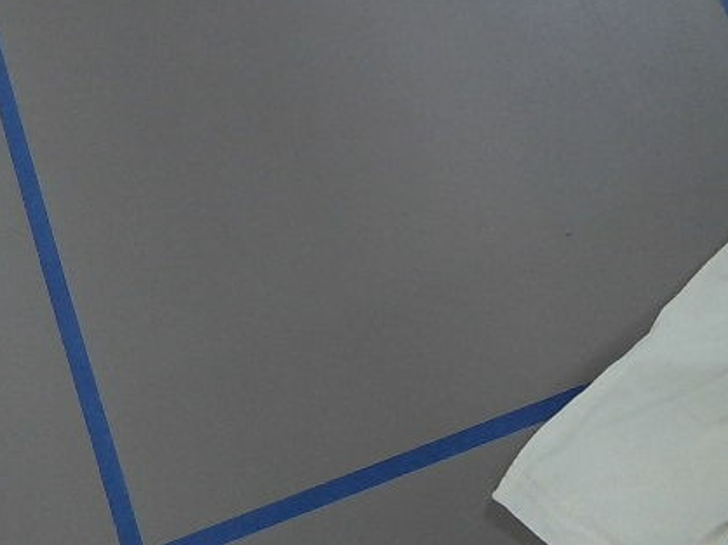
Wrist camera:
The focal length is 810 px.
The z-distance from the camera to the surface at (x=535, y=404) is forty centimetres.
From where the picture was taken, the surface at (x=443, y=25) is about forty-six centimetres away.
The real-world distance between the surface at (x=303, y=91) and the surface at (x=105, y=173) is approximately twelve centimetres.
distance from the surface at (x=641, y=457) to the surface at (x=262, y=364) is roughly nineteen centimetres
